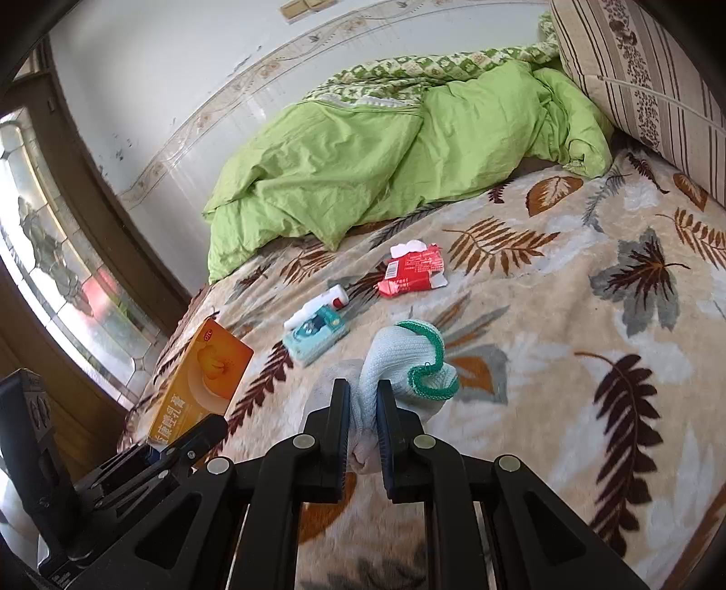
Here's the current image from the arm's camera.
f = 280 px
Query: Need depth of the green cuff @ (x=438, y=349) from the camera. (in centimeters) Answer in JSON.
Result: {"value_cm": 12.3}
Query: Along the viewing direction, how far away is the teal tissue pack @ (x=316, y=336)? (in centimeters) Answer in JSON.
Result: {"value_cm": 32.7}
Query: How far back from the lens is point (x=495, y=125)? (in centimeters) Answer in JSON.
Result: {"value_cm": 39.0}
Query: How far are the teal tissue pack @ (x=316, y=336) and point (x=268, y=131) from each other? (in centimeters) Answer in JSON.
Result: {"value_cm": 57.2}
Query: Is point (x=127, y=361) nearer the camera than point (x=268, y=131), or is it the reverse? Answer in JSON.
Result: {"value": "point (x=268, y=131)"}
Query: Which one is more in the foreground, point (x=497, y=113) or point (x=432, y=452)? Answer in JSON.
Result: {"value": "point (x=432, y=452)"}
